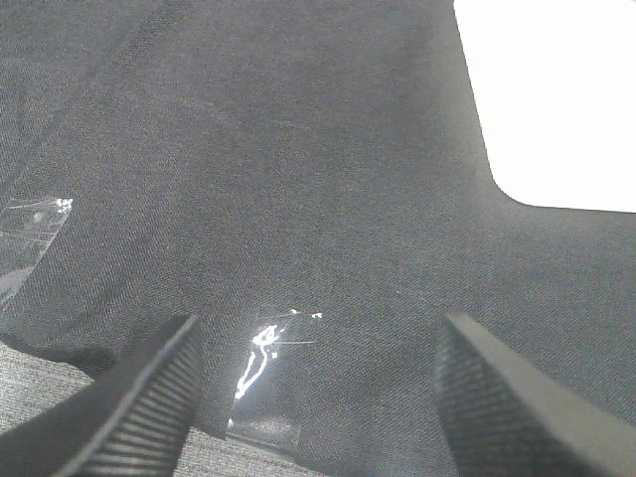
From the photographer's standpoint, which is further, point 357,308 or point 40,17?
point 40,17

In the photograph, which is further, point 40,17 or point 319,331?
point 40,17

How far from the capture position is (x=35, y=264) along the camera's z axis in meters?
0.356

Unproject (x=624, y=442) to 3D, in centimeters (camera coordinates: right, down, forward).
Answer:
(4.2, 3.0, 6.8)

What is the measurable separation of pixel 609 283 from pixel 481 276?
4.02 inches

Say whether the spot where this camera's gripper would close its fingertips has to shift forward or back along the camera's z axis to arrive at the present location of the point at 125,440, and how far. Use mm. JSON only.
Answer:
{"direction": "back", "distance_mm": 44}

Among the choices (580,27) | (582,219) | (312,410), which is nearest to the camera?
(312,410)

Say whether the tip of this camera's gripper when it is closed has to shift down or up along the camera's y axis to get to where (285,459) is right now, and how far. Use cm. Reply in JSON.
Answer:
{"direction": "down", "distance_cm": 11.4}

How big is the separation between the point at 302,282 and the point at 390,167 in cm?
13.9

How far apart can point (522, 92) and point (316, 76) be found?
20.7 centimetres

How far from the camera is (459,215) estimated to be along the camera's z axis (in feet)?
1.372

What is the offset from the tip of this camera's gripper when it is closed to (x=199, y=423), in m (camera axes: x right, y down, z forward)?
(-0.074, 0.095, 0.192)

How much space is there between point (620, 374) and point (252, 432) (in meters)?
0.258

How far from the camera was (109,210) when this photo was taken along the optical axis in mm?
388

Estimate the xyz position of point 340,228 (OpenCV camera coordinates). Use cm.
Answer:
(1.8, 0.6, 40.0)

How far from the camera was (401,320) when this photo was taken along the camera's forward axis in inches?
14.22

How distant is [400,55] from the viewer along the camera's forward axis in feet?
1.732

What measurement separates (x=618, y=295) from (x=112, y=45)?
0.502 m

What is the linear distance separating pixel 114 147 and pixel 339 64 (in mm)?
235

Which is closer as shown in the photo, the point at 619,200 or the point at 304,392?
the point at 304,392

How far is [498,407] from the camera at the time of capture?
88 millimetres

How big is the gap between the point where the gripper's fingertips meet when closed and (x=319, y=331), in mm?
235

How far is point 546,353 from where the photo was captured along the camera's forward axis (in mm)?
358

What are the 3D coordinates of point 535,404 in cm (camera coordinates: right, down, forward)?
(3.4, 2.9, 7.8)

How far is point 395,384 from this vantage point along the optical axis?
0.336 m

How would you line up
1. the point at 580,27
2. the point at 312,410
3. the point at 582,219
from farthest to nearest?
1. the point at 580,27
2. the point at 582,219
3. the point at 312,410

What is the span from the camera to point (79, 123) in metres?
0.432
